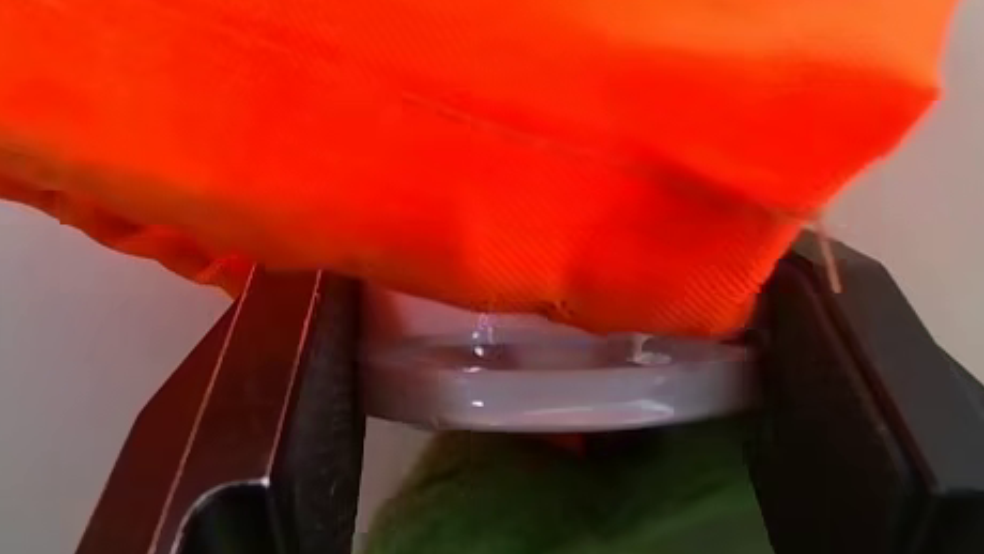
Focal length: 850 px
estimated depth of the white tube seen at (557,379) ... 6.4 centimetres
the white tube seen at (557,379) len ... 3.0 centimetres
